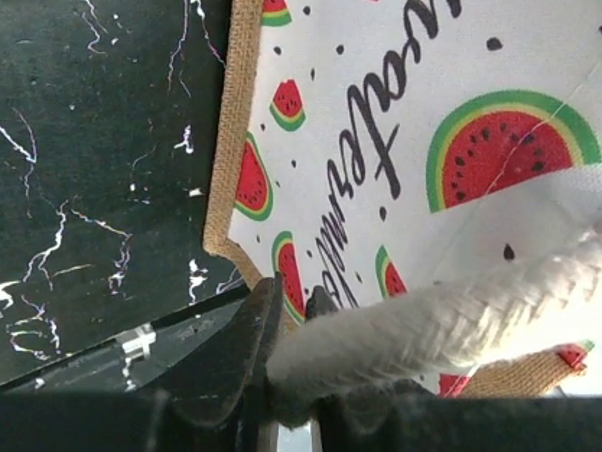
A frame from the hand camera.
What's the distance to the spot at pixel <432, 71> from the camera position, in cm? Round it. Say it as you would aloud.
fifteen centimetres

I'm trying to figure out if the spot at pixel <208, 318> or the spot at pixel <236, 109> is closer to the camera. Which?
the spot at pixel <236, 109>

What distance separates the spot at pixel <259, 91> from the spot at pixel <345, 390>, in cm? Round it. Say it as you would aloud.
seventeen centimetres

